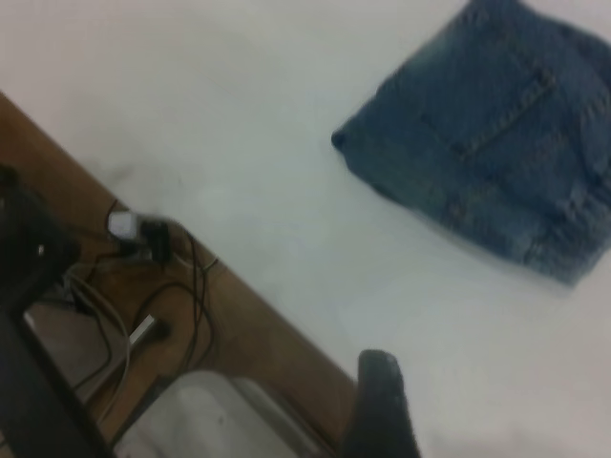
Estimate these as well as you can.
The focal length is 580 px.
How far back from the lens is the point at (x=507, y=115)?
Answer:
55 cm
How far back from the lens is the point at (x=122, y=40)?
Answer:
75 cm
How far back from the lens is the point at (x=368, y=39)?
Answer:
66 cm
How far back from the lens is the point at (x=194, y=180)?
Answer:
66 cm
How far back from the lens is the point at (x=195, y=126)?
Answer:
68 cm
How far back from the lens is the point at (x=554, y=61)?
Answer:
55 cm
